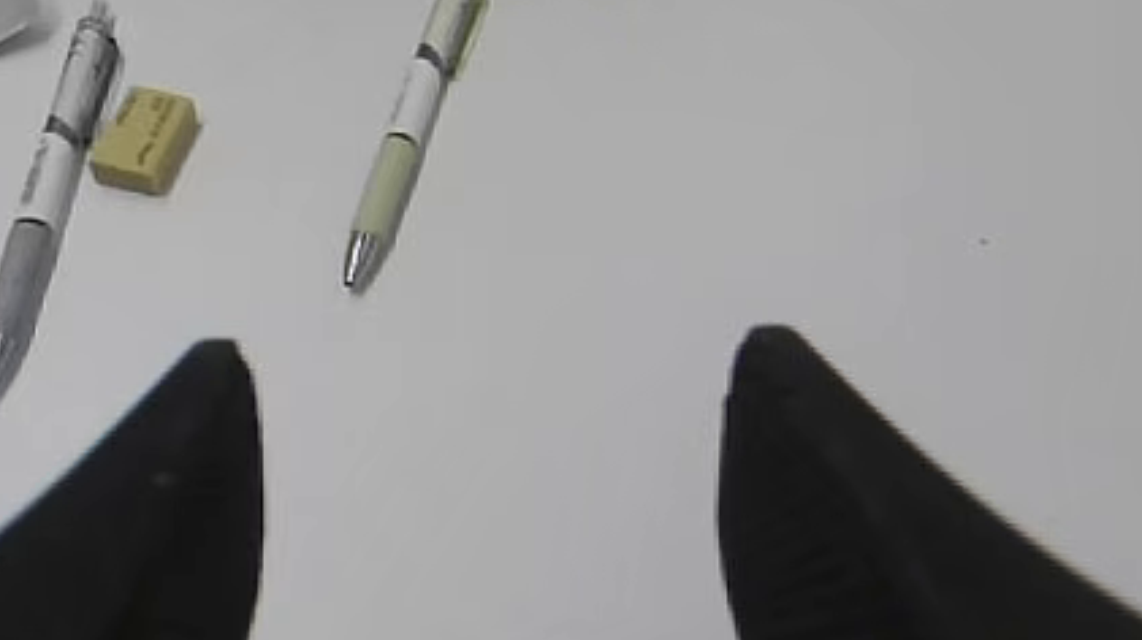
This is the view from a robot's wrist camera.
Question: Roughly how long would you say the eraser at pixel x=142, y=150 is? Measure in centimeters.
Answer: About 3.3 cm.

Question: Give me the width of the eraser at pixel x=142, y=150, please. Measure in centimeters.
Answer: About 2.4 cm.

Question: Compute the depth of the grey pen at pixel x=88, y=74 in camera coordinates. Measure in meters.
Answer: About 0.424 m.

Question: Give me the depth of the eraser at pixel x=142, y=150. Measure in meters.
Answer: About 0.404 m.

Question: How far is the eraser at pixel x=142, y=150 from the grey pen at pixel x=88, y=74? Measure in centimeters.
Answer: About 3.9 cm.

